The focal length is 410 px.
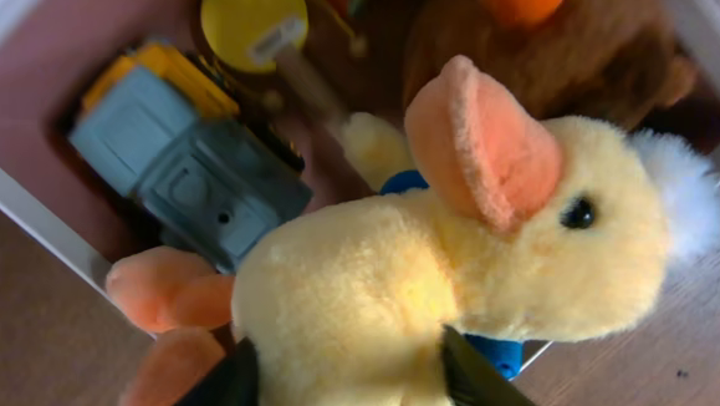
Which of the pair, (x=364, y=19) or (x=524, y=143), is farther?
(x=364, y=19)

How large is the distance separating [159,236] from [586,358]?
242 mm

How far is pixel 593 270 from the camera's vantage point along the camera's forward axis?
0.087 meters

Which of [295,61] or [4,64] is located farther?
[295,61]

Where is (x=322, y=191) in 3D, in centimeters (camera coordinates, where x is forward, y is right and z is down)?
(20.9, -1.9, -0.6)

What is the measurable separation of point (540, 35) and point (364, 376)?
9.4cm

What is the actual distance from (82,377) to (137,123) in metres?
0.169

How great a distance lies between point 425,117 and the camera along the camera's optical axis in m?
0.085

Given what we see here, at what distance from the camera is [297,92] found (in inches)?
7.68

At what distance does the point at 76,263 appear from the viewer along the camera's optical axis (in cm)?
12.0

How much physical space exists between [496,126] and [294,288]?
0.171 feet

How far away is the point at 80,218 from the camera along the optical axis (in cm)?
13.4

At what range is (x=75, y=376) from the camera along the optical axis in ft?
0.718

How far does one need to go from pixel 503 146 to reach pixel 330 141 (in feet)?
0.430

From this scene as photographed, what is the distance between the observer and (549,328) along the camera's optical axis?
0.088 metres

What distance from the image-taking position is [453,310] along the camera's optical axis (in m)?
0.088

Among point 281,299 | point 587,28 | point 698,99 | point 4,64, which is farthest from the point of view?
point 698,99

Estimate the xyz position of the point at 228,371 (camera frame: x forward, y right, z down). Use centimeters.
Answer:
(7.0, -2.3, 2.9)

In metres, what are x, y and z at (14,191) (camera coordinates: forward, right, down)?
(0.119, -0.104, -0.004)

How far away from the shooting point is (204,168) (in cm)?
13.8

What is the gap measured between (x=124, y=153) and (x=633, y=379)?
297mm

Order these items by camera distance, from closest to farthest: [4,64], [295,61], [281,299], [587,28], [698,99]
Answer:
[281,299], [587,28], [4,64], [698,99], [295,61]

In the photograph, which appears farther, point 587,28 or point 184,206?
point 184,206
